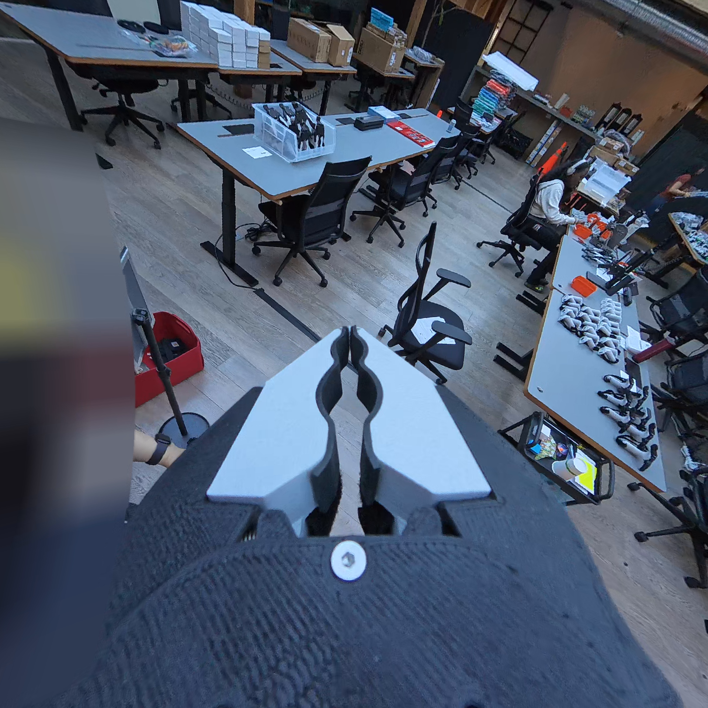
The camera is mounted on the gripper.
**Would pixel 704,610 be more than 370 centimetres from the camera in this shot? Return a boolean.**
false

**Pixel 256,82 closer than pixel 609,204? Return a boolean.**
true

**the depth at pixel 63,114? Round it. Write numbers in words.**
two hundred seventy-six centimetres

